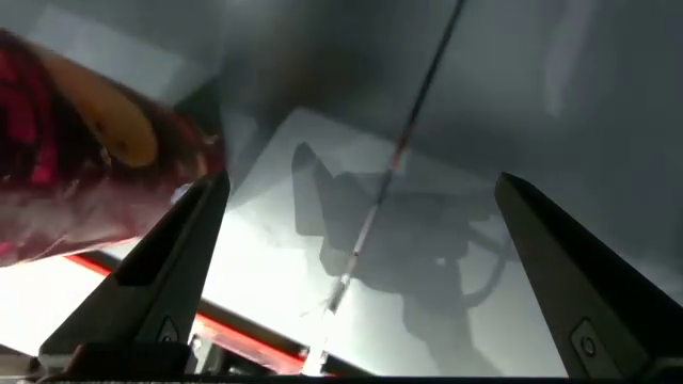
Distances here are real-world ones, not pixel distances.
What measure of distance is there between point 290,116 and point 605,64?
0.18 m

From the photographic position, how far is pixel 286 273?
0.645ft

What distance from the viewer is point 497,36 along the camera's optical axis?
0.20 m

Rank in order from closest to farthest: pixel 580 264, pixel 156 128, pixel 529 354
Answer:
1. pixel 580 264
2. pixel 156 128
3. pixel 529 354

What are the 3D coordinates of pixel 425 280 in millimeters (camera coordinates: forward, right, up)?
(189, 46, -48)

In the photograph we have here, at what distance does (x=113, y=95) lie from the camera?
0.12m

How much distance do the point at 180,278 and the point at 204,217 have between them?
0.91 inches

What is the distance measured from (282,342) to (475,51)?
7.75 inches

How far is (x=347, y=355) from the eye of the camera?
190 mm

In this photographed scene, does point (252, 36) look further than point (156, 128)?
Yes

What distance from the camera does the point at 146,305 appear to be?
0.07 metres

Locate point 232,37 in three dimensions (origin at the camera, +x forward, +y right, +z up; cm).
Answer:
(21.0, -6.5, 9.3)

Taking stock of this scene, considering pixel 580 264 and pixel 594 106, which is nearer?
pixel 580 264

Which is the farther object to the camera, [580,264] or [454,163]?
[454,163]

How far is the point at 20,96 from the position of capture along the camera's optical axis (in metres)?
0.08

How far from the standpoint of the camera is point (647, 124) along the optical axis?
18.7 cm

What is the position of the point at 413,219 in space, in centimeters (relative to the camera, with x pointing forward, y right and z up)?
(19.3, 4.0, -1.5)

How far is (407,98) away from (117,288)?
168 millimetres

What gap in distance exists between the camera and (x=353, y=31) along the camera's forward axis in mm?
204

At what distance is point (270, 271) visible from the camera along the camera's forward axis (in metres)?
0.20

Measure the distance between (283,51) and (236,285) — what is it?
13.9 cm

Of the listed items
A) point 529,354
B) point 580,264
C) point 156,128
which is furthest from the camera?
point 529,354

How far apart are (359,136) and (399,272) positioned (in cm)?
7.9
